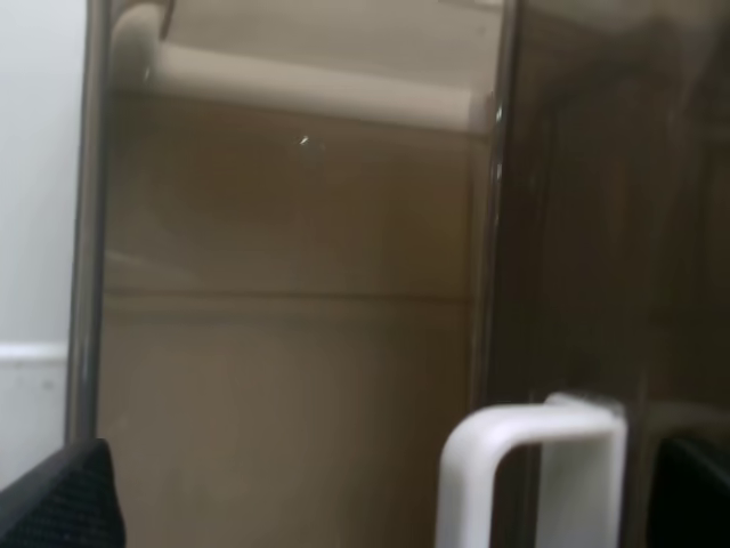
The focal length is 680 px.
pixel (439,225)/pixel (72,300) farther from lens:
pixel (439,225)
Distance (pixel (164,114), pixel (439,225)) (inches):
4.5
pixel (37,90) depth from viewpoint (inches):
8.9
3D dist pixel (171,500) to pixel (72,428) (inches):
1.7
